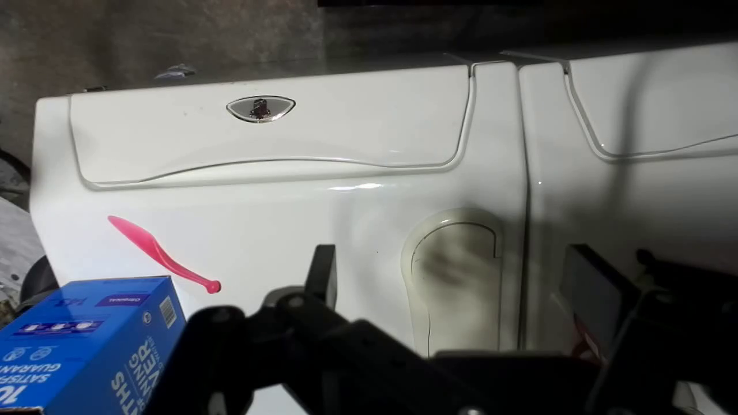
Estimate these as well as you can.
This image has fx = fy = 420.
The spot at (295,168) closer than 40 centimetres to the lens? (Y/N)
N.
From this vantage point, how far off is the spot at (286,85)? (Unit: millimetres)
530
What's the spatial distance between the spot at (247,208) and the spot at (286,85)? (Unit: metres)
0.169
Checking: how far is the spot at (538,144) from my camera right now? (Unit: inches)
20.2
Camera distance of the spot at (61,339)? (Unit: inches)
19.7
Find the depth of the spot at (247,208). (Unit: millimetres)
567
